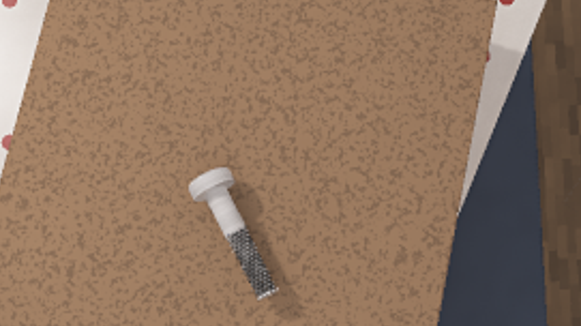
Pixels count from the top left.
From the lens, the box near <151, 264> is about 0.38 m away.
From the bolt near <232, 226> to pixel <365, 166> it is 0.06 m.
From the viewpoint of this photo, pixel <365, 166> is 0.38 m away.
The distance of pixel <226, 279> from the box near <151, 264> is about 0.03 m.
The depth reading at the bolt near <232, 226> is 0.36 m.
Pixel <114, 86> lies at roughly 0.39 m from the camera.
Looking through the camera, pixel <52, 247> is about 0.38 m away.
